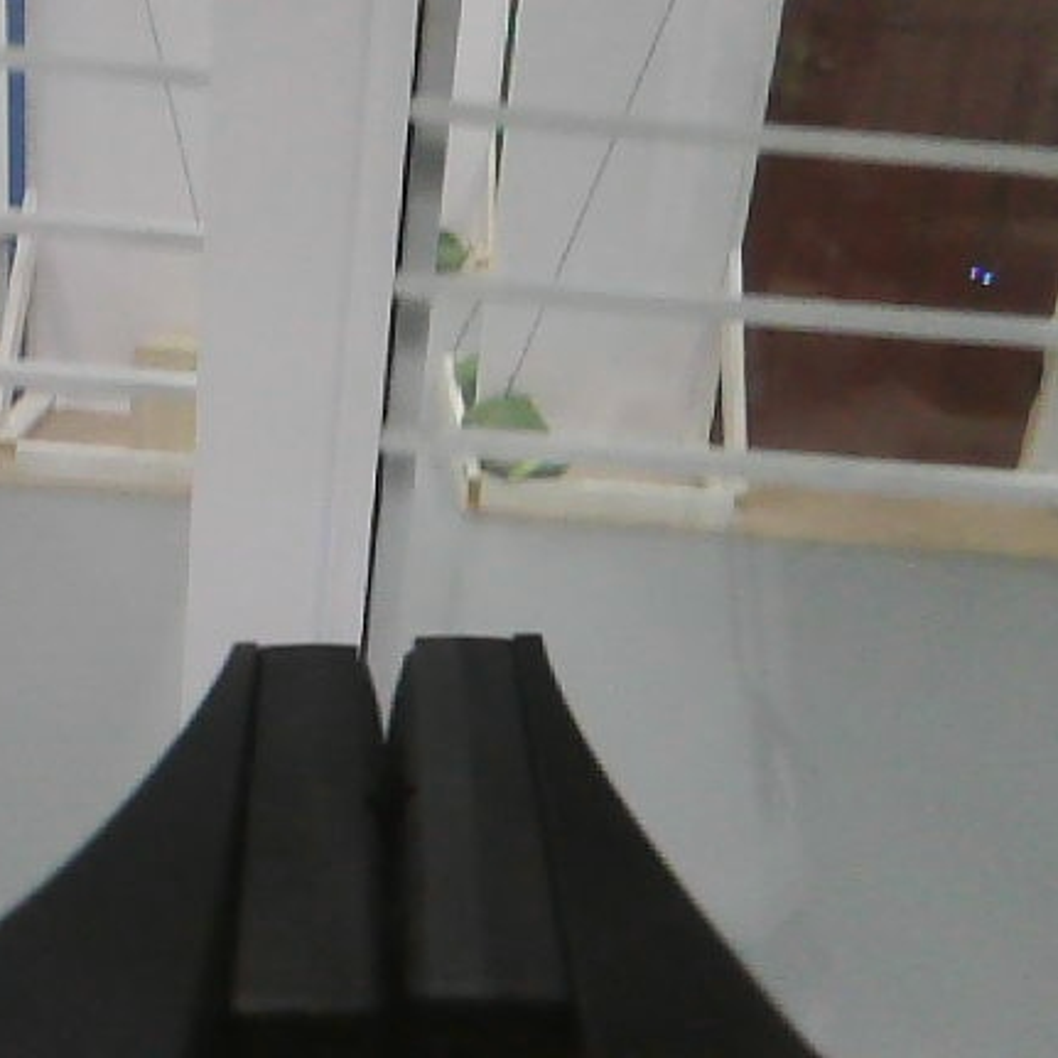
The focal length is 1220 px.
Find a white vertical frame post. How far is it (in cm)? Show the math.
Position in the image: (285, 246)
Edge pixels: (203, 289), (391, 298)
Span in the image = √((391 - 203)² + (298 - 289)²) = 188 px
Actual span ≈ 7.6 cm
Depth = focal length × actual span / span in the image = 1220 × 7.6 / 188 = 49.3 cm
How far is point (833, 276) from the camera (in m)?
0.496
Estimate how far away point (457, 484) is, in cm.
52.0
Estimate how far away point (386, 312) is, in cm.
49.3
